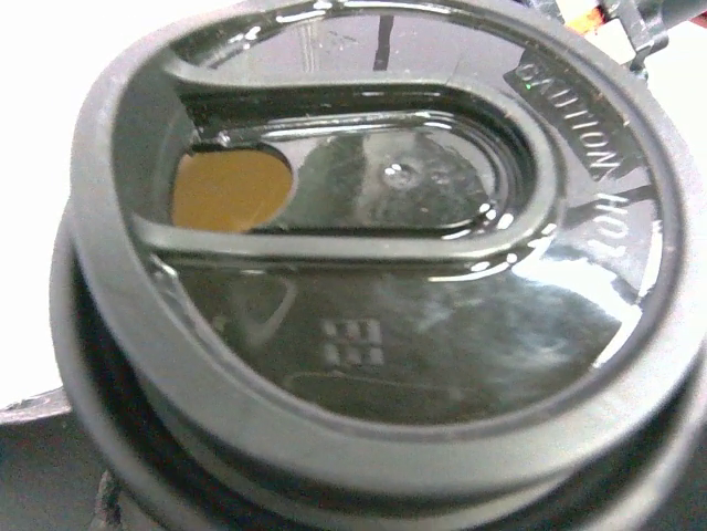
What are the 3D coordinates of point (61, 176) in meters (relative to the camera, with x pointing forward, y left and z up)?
(0.191, 0.133, 0.040)

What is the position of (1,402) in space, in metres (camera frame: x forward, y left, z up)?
(0.150, 0.125, -0.047)

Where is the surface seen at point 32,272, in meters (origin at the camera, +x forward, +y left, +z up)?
(0.170, 0.130, -0.002)

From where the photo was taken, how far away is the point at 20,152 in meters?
0.19

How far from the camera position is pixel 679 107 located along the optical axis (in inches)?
10.04

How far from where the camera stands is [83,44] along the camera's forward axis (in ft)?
0.75

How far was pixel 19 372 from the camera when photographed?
0.505 ft

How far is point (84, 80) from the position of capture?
8.52 inches

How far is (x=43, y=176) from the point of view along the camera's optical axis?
190 mm

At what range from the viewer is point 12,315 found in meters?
0.16

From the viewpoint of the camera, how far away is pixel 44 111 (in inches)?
8.10

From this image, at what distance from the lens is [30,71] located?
21.6cm
